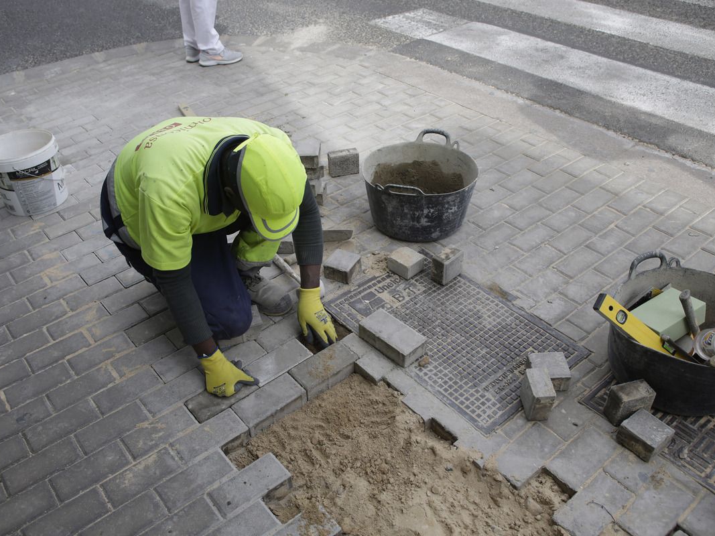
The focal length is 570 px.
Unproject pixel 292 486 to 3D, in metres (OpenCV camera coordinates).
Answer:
(-0.34, 1.14, 2.98)

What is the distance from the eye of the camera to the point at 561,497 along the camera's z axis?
291 cm

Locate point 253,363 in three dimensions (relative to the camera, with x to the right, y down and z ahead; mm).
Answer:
(-642, 590, 3522)

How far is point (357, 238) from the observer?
15.1 feet

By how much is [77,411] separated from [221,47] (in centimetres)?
579

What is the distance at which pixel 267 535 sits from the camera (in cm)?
269

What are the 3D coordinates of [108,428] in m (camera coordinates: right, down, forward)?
(-1.40, 0.90, 3.19)

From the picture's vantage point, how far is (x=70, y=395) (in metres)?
3.39

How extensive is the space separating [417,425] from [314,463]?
1.99ft

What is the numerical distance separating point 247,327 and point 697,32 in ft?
26.4

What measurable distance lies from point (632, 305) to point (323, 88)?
466 centimetres

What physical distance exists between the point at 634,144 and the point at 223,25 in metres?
6.53

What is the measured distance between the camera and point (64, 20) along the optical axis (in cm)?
949

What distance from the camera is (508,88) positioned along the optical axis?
6853mm

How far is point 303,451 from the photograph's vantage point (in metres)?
3.12

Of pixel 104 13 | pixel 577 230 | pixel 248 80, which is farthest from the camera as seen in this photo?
pixel 104 13

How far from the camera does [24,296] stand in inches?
161

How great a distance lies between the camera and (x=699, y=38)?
800 centimetres

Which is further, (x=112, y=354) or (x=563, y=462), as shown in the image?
(x=112, y=354)

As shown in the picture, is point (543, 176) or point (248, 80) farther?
point (248, 80)

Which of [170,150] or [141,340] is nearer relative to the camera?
[170,150]

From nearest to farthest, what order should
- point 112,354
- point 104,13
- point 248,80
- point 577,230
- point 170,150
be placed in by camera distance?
point 170,150 → point 112,354 → point 577,230 → point 248,80 → point 104,13

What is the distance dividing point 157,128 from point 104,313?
1.46 metres
